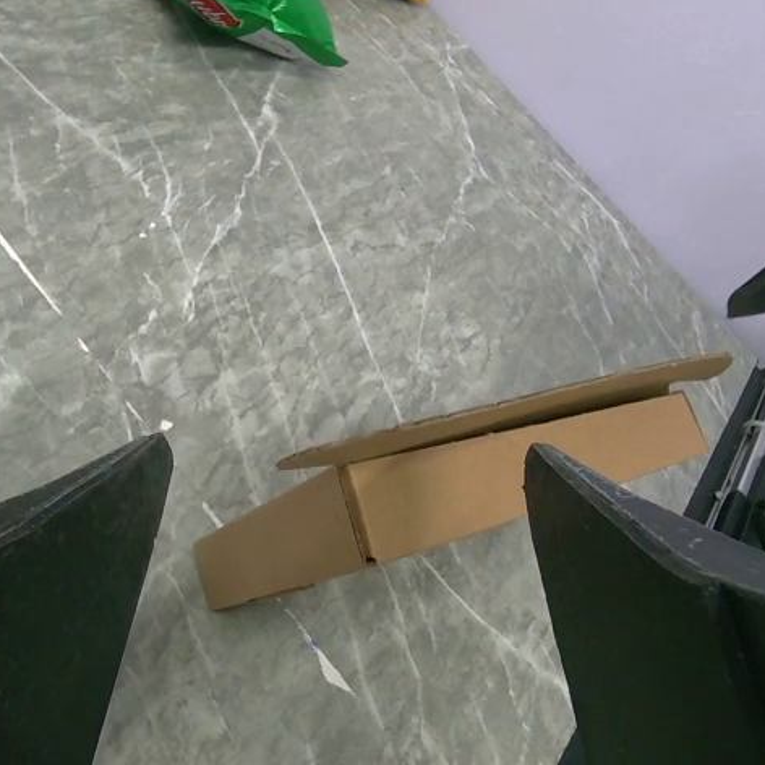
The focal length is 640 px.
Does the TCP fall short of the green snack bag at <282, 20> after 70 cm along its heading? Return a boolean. False
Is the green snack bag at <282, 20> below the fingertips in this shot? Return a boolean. False
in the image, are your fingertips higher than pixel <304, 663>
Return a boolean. True
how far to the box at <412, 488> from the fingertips 49 mm
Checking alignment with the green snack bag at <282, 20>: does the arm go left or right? Left
